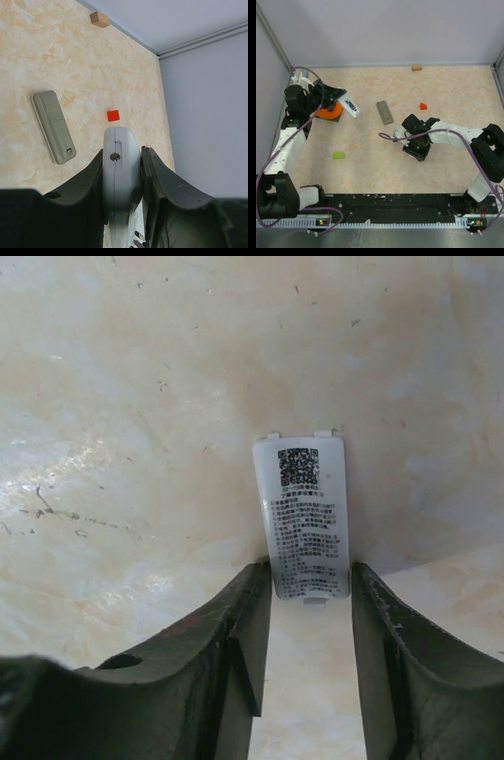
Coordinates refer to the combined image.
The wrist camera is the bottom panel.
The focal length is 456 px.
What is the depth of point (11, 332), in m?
0.103
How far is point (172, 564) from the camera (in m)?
0.151
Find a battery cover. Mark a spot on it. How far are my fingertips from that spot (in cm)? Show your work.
Where the fingertips would meet: pixel (307, 573), depth ~ 14.9 cm
Battery cover: pixel (299, 498), depth ~ 12.9 cm
Ahead = object depth - fingertip depth = 12.9 - 14.9 = -2.0 cm
Right of the fingertips ~ -0.2 cm
Down from the fingertips ~ -2.4 cm
Straight-line distance = sqrt(ahead**2 + right**2 + down**2) = sqrt((-2.0)**2 + (-0.2)**2 + (-2.4)**2) = 3.1 cm
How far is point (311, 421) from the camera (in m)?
0.115
